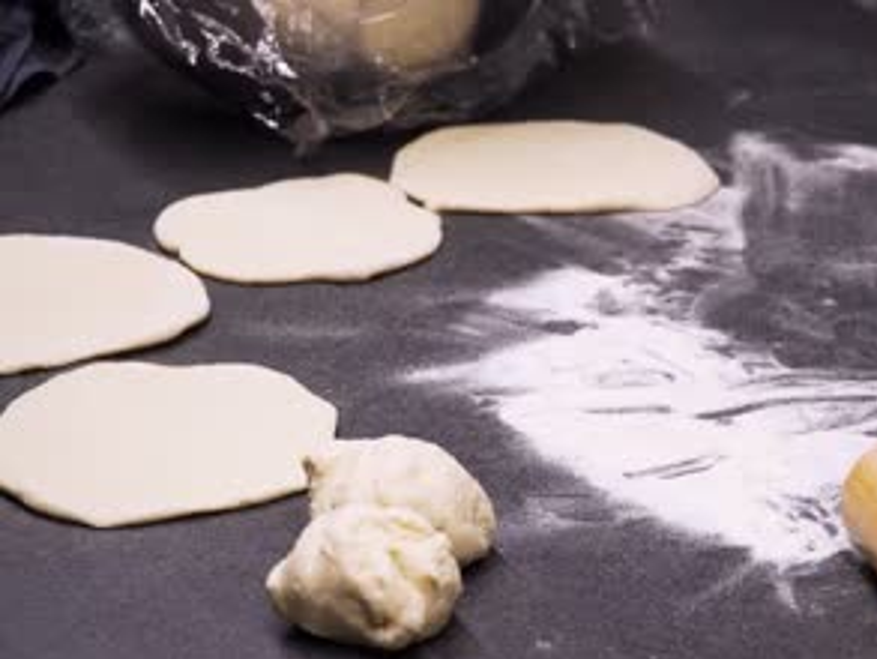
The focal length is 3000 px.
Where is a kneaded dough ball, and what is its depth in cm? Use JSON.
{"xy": [369, 579], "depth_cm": 137.1}
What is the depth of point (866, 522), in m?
1.42
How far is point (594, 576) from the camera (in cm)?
144.5
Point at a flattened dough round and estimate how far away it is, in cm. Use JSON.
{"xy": [552, 169], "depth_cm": 187.4}
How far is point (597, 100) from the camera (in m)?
2.02
